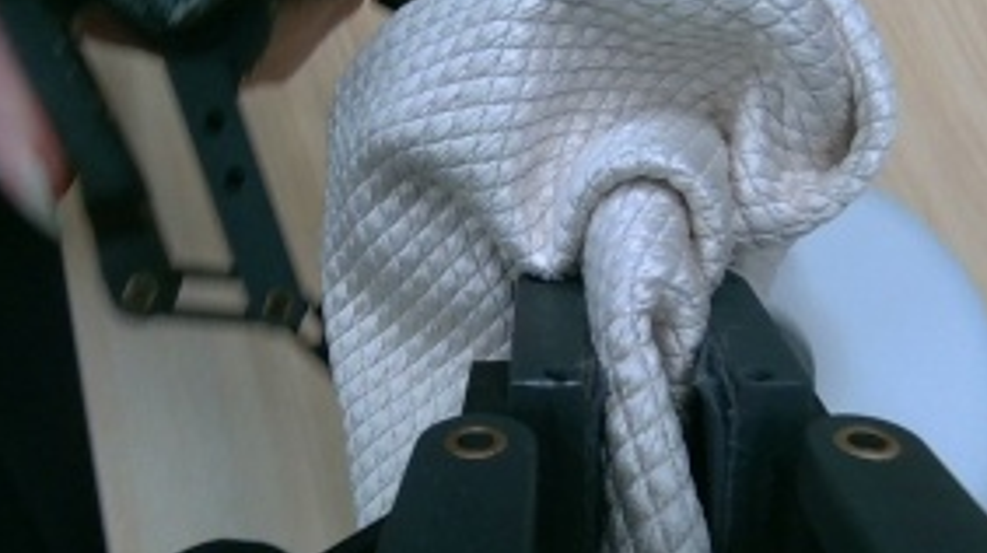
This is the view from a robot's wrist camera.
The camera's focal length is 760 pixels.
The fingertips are 0.140 m off the table.
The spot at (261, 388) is 0.017 m above the table.
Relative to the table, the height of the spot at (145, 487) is 0.018 m.
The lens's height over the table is 0.246 m.
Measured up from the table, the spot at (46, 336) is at 0.000 m.
